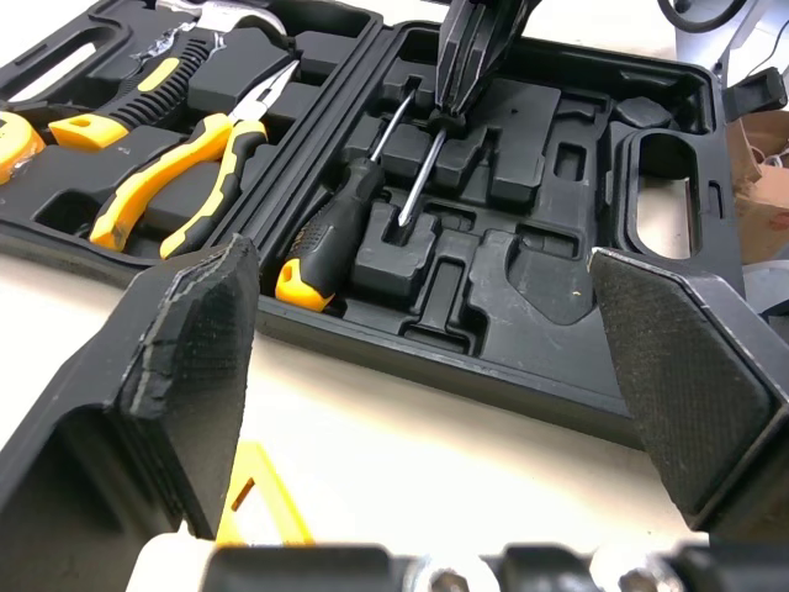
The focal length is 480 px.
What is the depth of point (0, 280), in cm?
21.0
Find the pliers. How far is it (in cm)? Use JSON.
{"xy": [477, 33], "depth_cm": 23.3}
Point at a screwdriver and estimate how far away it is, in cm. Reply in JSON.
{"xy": [316, 268], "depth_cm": 18.2}
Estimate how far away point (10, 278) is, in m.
0.210
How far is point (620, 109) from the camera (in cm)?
26.6
